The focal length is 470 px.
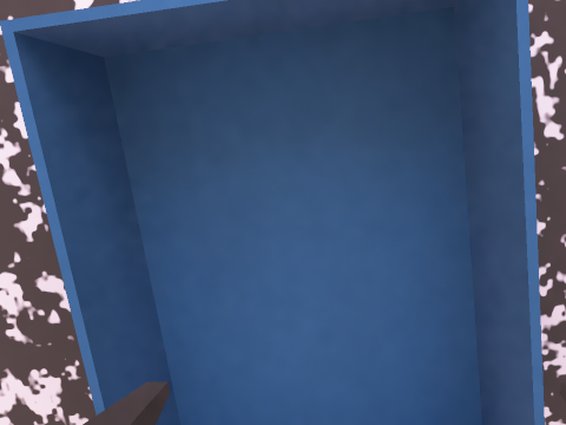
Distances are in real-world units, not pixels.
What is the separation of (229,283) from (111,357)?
6.0 centimetres

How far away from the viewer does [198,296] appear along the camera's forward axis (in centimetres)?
22.0

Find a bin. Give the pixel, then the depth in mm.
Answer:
[294,206], 208 mm

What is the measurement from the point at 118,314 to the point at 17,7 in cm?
13.5

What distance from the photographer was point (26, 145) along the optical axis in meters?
0.21

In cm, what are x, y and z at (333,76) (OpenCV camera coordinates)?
(2.1, -5.7, 19.6)

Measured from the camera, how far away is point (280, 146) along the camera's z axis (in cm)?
20.3

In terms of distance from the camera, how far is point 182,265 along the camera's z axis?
0.22 m

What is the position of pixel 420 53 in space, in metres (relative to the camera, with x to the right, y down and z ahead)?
(0.057, -0.066, 0.191)

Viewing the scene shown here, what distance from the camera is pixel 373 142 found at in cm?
20.0

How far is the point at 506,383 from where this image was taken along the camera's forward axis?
18.0 centimetres

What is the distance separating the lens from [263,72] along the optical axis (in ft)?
0.65

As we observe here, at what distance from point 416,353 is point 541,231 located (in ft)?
0.26

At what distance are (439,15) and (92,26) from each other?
0.13 meters

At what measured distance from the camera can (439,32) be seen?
18.9 cm

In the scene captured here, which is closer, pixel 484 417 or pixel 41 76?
pixel 41 76

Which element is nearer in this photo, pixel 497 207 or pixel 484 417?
pixel 497 207
